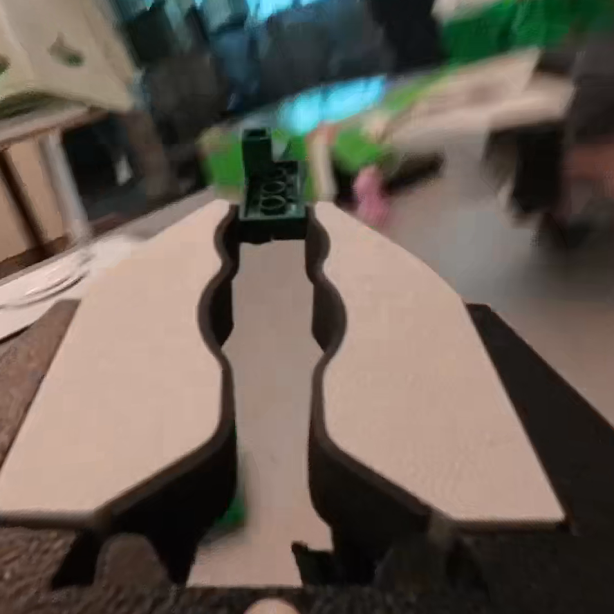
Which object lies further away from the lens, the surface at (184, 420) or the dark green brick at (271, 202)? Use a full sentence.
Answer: Between the surface at (184, 420) and the dark green brick at (271, 202), the greater distance from the camera belongs to the dark green brick at (271, 202).
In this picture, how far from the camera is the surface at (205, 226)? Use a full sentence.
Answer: The surface at (205, 226) sits 4.4 inches from the camera.
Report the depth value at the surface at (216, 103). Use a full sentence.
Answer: Measured from the camera, the surface at (216, 103) is 128.1 inches away.
